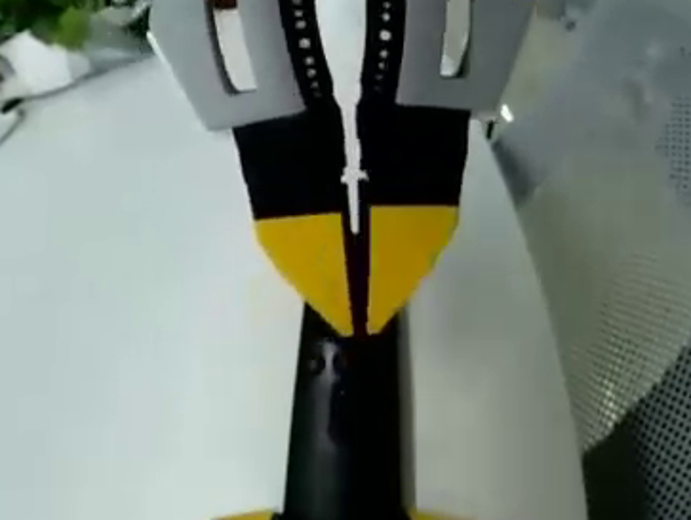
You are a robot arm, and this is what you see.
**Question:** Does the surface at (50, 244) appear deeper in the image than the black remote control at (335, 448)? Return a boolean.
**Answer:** true

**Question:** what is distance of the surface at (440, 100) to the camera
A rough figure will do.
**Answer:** 77 millimeters

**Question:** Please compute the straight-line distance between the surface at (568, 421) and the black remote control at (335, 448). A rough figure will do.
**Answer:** 92 millimeters

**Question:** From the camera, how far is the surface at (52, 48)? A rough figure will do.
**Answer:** 433 millimeters

